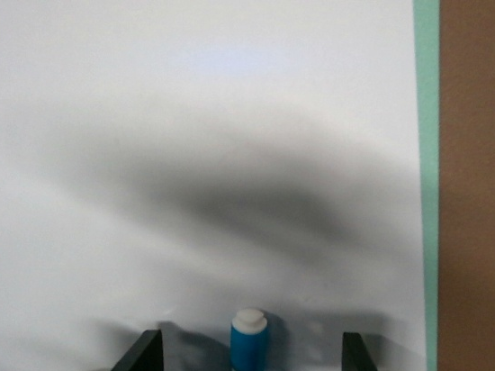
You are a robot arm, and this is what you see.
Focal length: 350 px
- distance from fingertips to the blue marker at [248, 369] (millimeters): 14
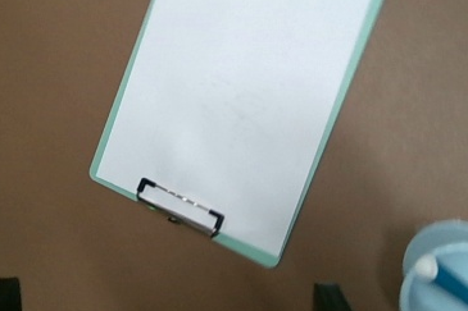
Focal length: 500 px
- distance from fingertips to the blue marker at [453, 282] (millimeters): 310
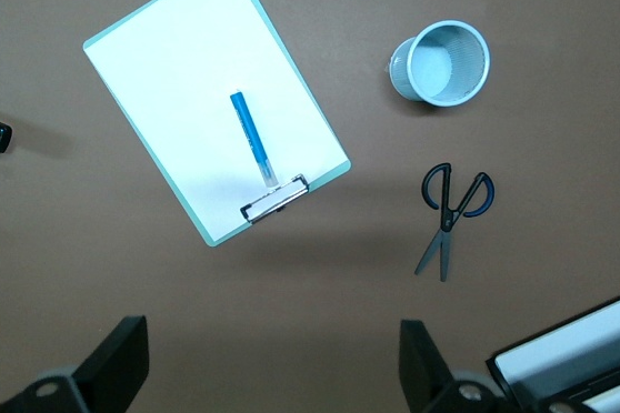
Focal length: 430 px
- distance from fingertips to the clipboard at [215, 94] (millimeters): 434
